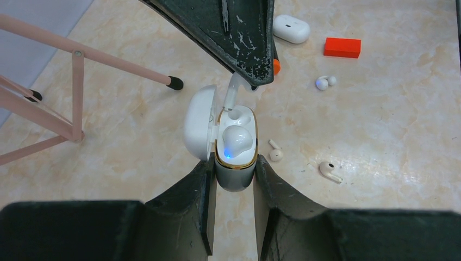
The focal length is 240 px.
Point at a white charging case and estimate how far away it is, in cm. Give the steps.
Location: (205, 127)
Edge pixels: (191, 99), (254, 167)
Apparent span = sqrt((254 - 191)**2 + (167 - 99)**2) = 93 px
Actual span ~ 4.8 cm
Distance from the camera = focal length * actual span / apparent span = 240 * 4.8 / 93 = 12.4 cm
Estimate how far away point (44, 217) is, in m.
0.033
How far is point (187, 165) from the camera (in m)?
0.329
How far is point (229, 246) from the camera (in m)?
0.276
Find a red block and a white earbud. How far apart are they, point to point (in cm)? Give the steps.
Red block: at (341, 47), depth ~ 35.2 cm
White earbud: at (237, 138), depth ~ 11.8 cm
Offset in the image plane ~ 20.5 cm
Depth offset = 35.2 - 11.8 = 23.4 cm
Straight-line distance = sqrt(offset in the image plane**2 + depth offset**2) = sqrt(20.5**2 + 23.4**2) = 31.1 cm
